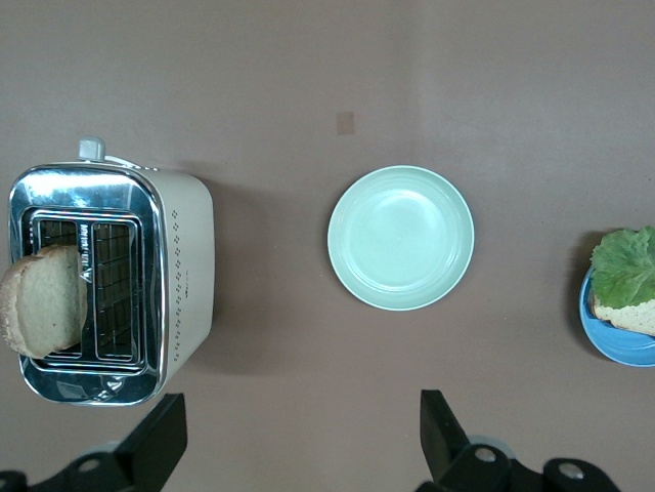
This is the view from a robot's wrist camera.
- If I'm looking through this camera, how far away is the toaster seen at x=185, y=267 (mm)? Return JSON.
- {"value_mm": 438}
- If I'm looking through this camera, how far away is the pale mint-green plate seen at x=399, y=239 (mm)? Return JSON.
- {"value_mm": 554}
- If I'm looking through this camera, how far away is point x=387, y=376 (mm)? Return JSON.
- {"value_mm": 593}
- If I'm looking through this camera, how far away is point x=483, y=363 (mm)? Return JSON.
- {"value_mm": 589}
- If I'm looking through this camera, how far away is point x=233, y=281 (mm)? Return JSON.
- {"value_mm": 573}
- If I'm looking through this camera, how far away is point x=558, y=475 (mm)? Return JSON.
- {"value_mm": 94}
